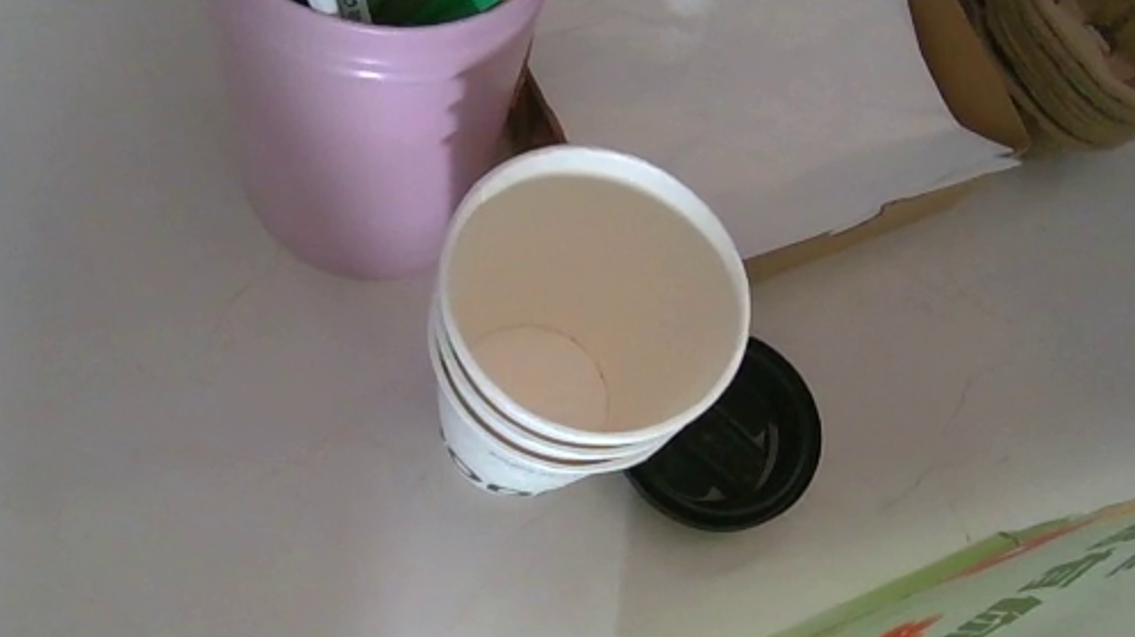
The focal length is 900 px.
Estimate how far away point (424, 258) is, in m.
0.380
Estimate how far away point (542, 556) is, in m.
0.369
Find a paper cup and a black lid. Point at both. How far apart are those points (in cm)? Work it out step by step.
Paper cup: pixel (590, 280), depth ≈ 31.6 cm
Black lid: pixel (742, 462), depth ≈ 38.8 cm
Difference in the image plane ≈ 9.7 cm
Depth difference = 38.8 − 31.6 = 7.2 cm
Straight-line distance = √(difference in the image plane² + depth difference²) = √(9.7² + 7.2²) = 12.1 cm
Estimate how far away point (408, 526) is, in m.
0.361
